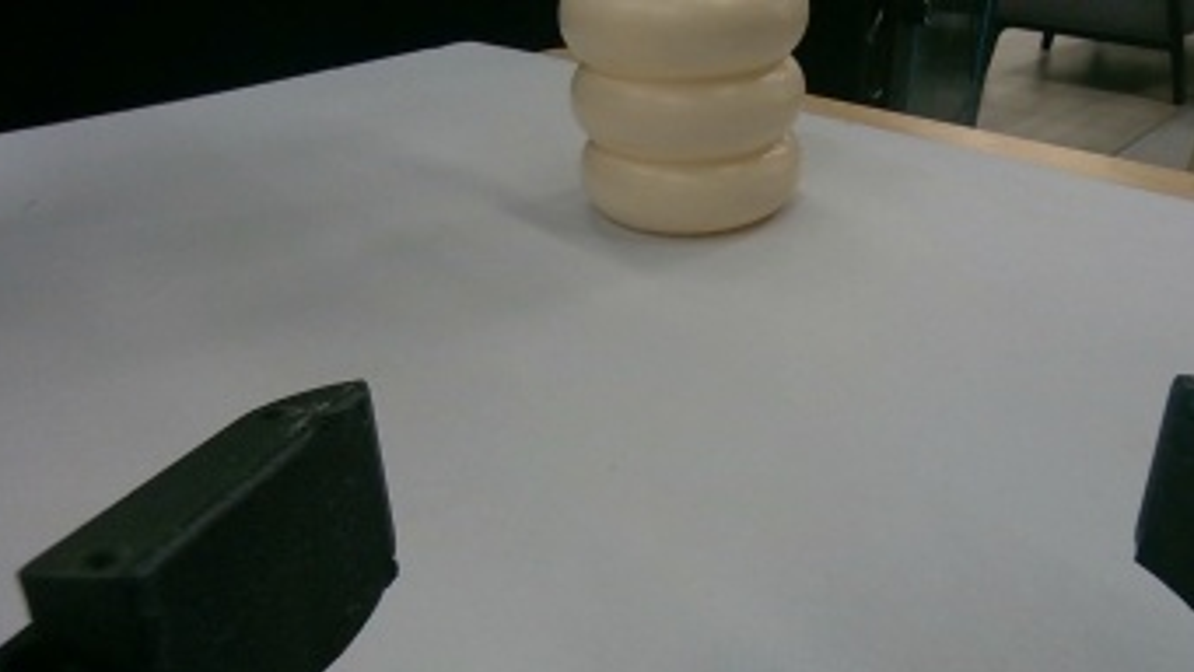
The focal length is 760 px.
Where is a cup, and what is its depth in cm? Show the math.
Pixel: (684, 117)
Endpoints: (579, 117), (796, 117)
Size in pixels = 796 - 579 = 217 px
Physical size ≈ 9.2 cm
Depth = focal length × physical size / size in pixels = 760 × 9.2 / 217 = 32.2 cm
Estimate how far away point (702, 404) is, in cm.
23.9
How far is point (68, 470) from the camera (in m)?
0.22
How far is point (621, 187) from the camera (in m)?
0.33
